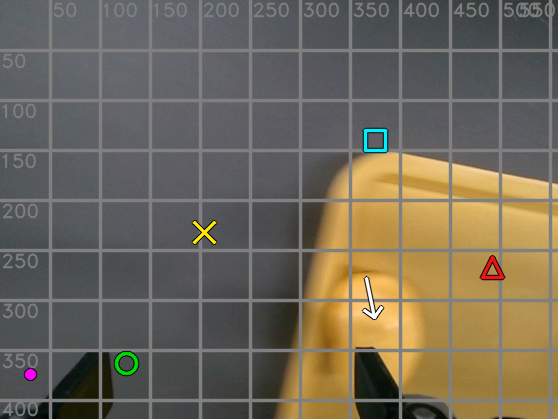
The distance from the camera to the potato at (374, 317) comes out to 29.2 centimeters.
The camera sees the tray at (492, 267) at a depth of 32.5 centimeters.
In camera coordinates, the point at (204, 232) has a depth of 31.4 centimeters.
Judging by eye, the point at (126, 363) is 33.3 centimeters from the camera.
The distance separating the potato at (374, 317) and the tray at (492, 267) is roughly 10.8 centimeters.
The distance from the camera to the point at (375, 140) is 30.6 centimeters.
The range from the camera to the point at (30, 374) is 33.2 centimeters.
